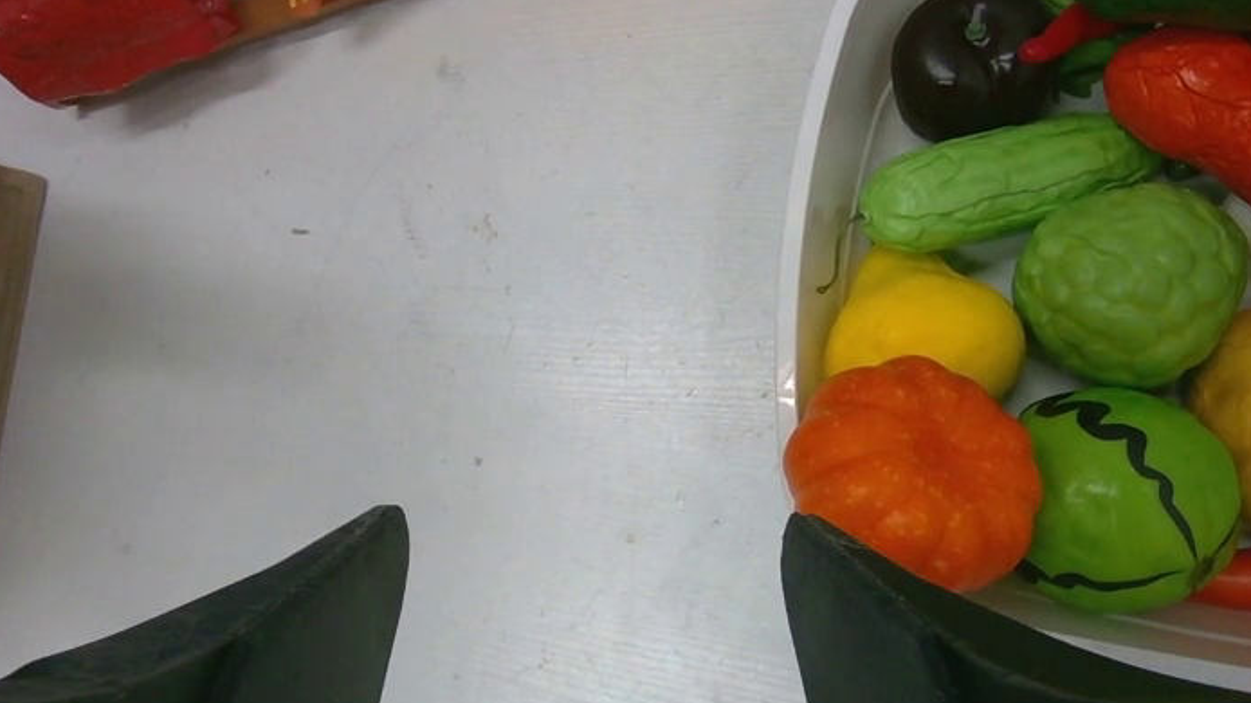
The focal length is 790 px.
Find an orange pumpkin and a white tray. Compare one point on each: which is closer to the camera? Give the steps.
Orange pumpkin: pixel (914, 467), depth: about 23.7 cm
White tray: pixel (808, 265), depth: about 30.2 cm
Compare the depths: 23.7 < 30.2
Closer: orange pumpkin
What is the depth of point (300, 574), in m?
0.104
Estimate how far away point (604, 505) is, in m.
0.397
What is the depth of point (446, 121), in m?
0.444
